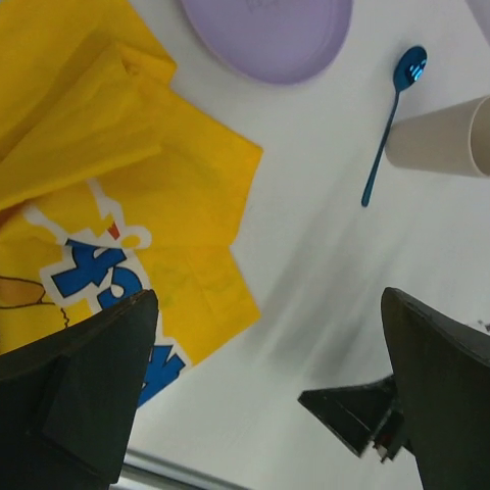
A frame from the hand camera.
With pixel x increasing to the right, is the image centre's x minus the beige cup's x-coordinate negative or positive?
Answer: negative
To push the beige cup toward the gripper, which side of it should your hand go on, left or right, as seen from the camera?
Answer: right
